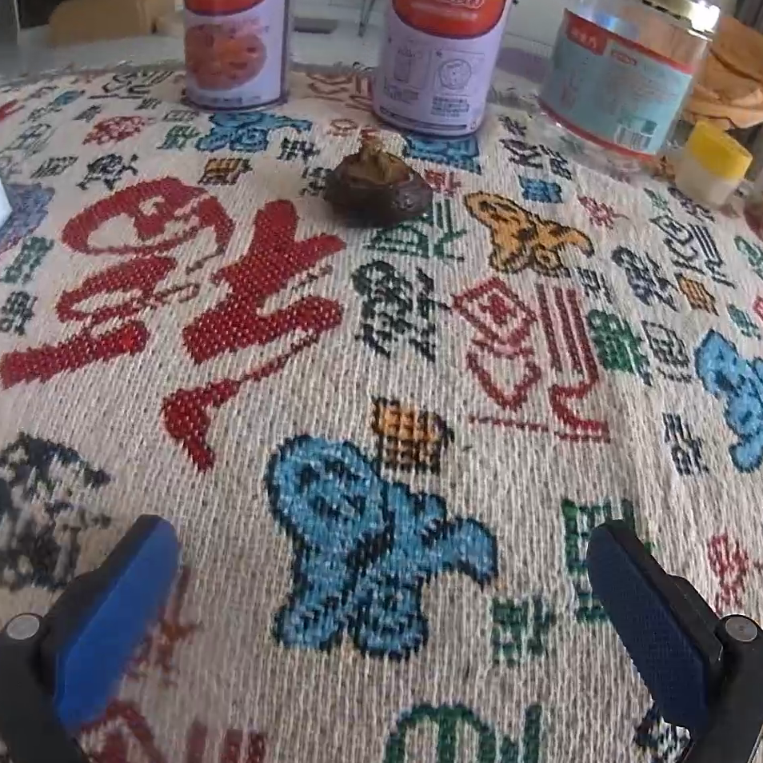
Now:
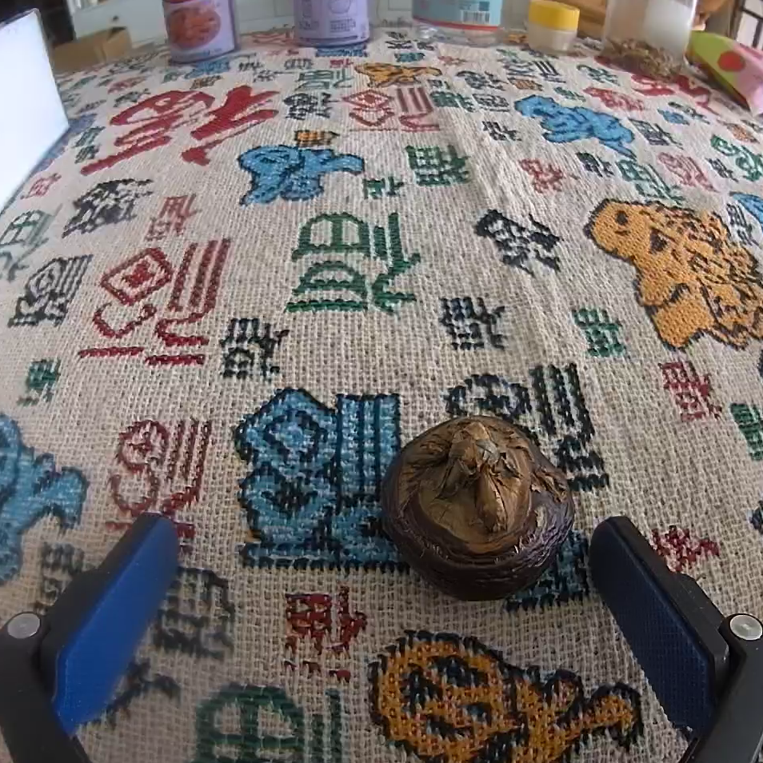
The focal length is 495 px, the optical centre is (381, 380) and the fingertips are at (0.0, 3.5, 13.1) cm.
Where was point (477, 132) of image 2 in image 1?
[658, 456]
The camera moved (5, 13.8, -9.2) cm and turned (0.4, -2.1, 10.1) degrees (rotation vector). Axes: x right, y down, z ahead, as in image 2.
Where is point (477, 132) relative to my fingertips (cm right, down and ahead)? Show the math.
In image 1: (658, 456)
Lens distortion: too large to triangulate
Depth by eye ≈ 23.1 cm
Right of the camera ≈ 5.0 cm
Down from the camera ≈ -12.9 cm
Offset = (right, down, depth) - fingertips = (5.0, -12.9, 23.1) - (0.0, 3.5, 13.1) = (5.0, -16.4, 10.0) cm
If I closed now, would that point be between the fingertips? no
